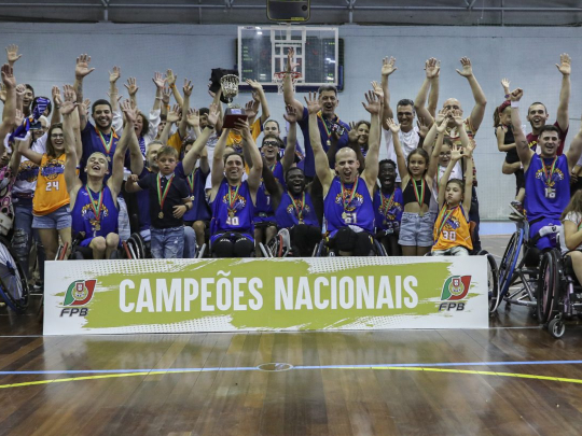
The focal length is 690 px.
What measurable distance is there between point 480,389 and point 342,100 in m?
12.8

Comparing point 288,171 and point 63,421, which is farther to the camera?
point 288,171

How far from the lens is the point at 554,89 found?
1555cm

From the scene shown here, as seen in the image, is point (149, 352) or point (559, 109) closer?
point (149, 352)

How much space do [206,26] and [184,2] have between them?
814 mm

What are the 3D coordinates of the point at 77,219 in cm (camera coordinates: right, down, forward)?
(-170, 1, 563)

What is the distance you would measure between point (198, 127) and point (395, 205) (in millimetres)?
2109

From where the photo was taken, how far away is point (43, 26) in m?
15.4

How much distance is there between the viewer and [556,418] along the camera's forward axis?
2889 millimetres

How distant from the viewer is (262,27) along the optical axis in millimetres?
14065

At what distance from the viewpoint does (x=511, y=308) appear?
225 inches

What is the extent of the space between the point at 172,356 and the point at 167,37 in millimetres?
12422

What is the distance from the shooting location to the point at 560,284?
14.7 ft

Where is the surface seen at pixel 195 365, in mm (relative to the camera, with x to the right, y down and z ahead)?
(-532, 829, 3928)

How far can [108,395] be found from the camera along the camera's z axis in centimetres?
335

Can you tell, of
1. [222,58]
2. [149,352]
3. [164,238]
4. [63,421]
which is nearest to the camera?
[63,421]

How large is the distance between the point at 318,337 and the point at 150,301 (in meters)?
1.18

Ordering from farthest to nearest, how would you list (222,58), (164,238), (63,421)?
(222,58) > (164,238) > (63,421)

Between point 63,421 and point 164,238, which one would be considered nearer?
point 63,421

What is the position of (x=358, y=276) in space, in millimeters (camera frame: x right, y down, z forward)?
(471, 404, 4804)

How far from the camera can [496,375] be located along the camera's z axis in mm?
3599

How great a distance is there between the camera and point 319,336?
4.65 metres

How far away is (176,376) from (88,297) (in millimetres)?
1383
